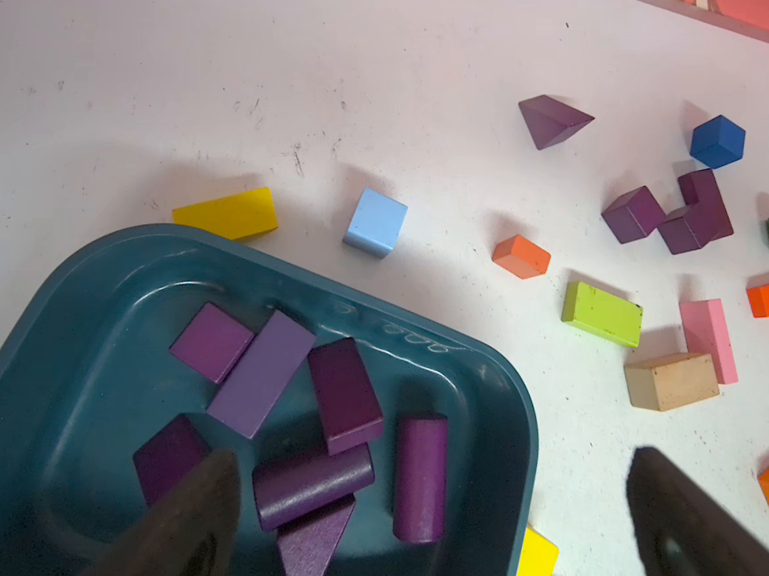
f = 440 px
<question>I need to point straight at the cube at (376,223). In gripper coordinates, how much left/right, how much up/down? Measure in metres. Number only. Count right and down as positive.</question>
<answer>-0.035, 0.034</answer>
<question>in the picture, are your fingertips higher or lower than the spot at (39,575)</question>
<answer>Higher</answer>
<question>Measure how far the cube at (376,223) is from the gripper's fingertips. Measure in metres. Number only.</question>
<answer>0.187</answer>
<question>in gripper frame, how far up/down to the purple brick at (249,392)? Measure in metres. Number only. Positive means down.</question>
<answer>0.096</answer>
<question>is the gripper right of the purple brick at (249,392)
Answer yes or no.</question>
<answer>Yes</answer>
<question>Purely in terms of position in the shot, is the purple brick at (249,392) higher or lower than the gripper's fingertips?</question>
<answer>Higher</answer>
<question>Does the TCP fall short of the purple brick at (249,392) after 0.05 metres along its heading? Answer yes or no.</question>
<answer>Yes</answer>
